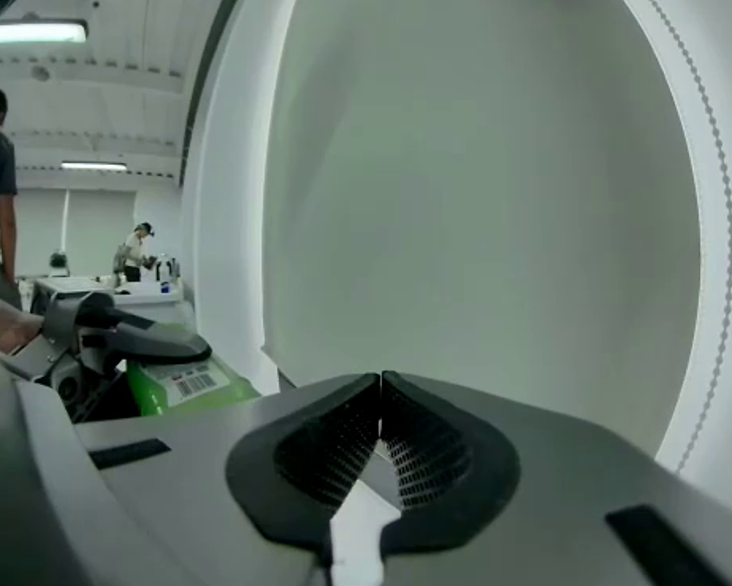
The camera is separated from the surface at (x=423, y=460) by 78 mm.
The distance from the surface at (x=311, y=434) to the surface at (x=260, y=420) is 16 mm.
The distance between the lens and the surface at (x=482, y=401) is 78 mm.
